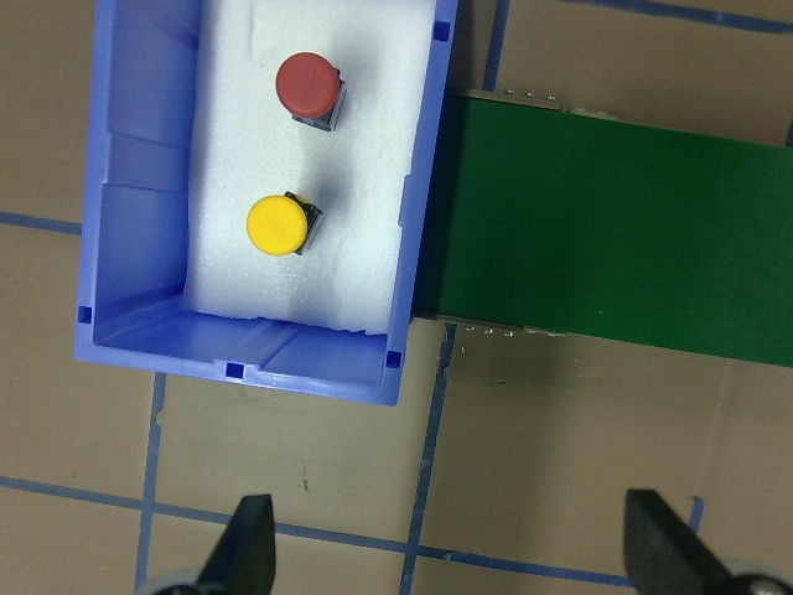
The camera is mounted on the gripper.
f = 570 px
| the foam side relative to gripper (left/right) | left |
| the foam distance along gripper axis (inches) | 11.2 |
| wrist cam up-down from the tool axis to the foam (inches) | up: 5.4 |
